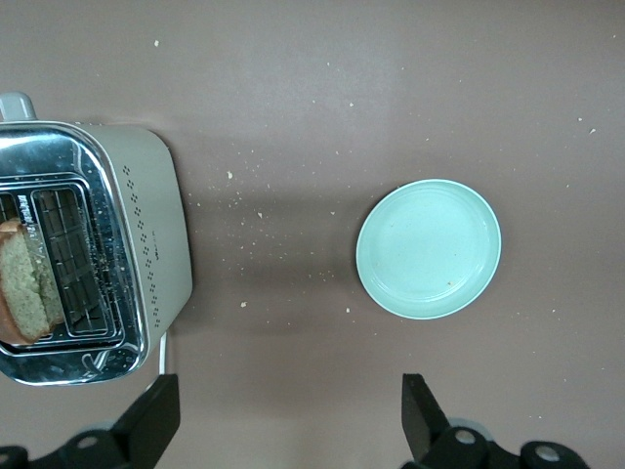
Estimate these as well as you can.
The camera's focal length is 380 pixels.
**Tell me how the hand must move, in its own frame, to be at the toaster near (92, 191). In inches, please.**
7.1 inches to the left, 3.5 inches up and 6.4 inches forward

**on the wrist cam picture how far up or down is the mint-green plate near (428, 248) from where the fingers aim
In inches, please.**
0.6 inches up

**If you want to line up with the mint-green plate, is it a left or a right move?**
right

**How far into the scene is the mint-green plate, counting from the camera in inches?**
20.9 inches

**What advance is still needed to bring the fingertips level with the bread slice in inches?**
6.3 inches

